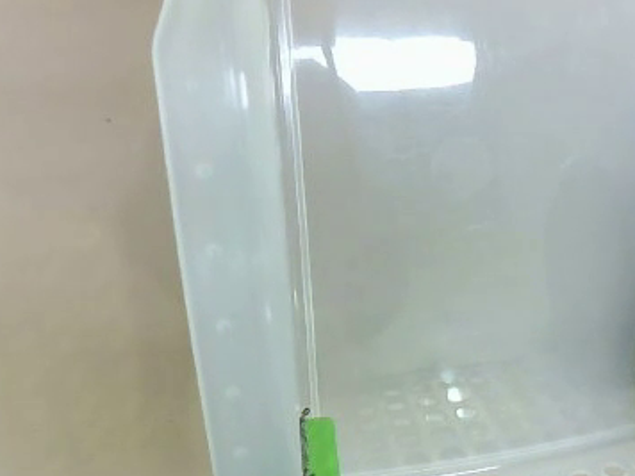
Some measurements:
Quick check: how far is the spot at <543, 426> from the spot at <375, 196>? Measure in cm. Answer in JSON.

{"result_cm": 10.2}

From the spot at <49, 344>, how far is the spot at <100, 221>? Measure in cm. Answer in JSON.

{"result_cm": 4.6}

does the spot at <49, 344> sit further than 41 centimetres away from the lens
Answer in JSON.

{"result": false}

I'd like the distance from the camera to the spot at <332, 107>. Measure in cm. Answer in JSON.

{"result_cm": 17.7}

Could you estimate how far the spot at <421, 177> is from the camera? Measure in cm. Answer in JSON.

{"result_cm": 18.2}

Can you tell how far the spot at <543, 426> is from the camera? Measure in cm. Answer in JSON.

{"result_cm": 20.9}

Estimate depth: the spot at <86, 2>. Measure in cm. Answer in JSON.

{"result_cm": 15.9}

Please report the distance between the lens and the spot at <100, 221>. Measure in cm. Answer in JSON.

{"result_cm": 17.8}

